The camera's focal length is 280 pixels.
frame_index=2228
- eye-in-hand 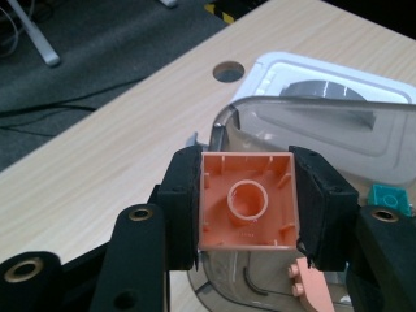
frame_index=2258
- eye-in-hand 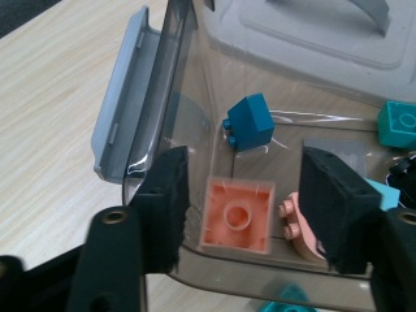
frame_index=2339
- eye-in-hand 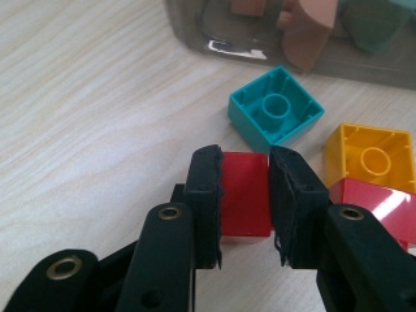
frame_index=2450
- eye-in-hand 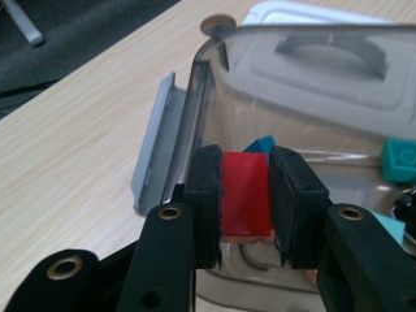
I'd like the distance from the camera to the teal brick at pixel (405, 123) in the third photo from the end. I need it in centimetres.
Approximately 21.4 cm

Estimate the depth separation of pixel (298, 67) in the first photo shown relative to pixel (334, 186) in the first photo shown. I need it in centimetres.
Approximately 34.2 cm

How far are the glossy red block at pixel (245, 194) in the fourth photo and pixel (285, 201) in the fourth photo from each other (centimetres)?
Approximately 2.5 cm

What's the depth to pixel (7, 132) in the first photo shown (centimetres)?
Approximately 129.3 cm

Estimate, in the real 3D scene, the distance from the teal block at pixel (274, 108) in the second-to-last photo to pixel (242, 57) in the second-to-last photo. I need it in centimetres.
Approximately 4.4 cm

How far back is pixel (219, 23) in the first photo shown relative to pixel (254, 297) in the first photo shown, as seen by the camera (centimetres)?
Approximately 130.3 cm

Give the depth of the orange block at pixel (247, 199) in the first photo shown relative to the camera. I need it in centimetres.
Approximately 10.6 cm

